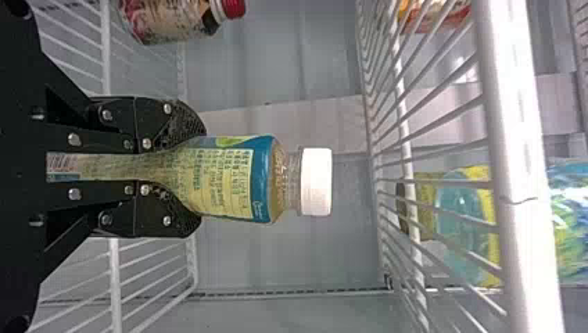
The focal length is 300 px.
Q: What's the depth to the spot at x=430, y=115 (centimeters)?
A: 42.3
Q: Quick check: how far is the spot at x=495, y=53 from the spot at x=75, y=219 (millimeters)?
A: 167
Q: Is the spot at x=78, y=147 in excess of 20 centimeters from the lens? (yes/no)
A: no
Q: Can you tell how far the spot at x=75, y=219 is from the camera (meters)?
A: 0.118
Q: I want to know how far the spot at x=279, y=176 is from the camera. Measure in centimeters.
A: 17.4
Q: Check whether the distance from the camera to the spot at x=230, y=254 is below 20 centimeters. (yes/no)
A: no
